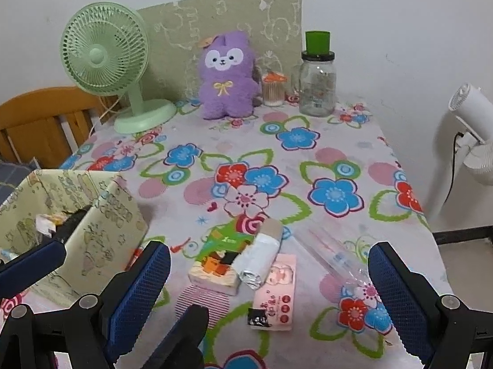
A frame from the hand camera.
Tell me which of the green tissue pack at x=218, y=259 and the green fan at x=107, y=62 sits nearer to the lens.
The nearer to the camera, of the green tissue pack at x=218, y=259 and the green fan at x=107, y=62, is the green tissue pack.
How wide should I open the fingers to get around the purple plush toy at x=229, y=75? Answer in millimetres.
The purple plush toy at x=229, y=75 measures 126 millimetres across.
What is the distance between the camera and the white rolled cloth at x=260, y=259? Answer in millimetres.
Looking through the camera, the white rolled cloth at x=260, y=259 is about 269 millimetres away.
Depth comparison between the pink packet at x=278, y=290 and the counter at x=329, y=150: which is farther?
In terms of distance to the camera, between the pink packet at x=278, y=290 and the counter at x=329, y=150 the larger belongs to the counter.
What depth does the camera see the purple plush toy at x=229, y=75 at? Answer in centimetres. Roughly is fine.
The camera sees the purple plush toy at x=229, y=75 at a depth of 58 centimetres.
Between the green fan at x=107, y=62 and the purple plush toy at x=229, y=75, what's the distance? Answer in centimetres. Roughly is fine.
The straight-line distance between the green fan at x=107, y=62 and the purple plush toy at x=229, y=75 is 27 centimetres.
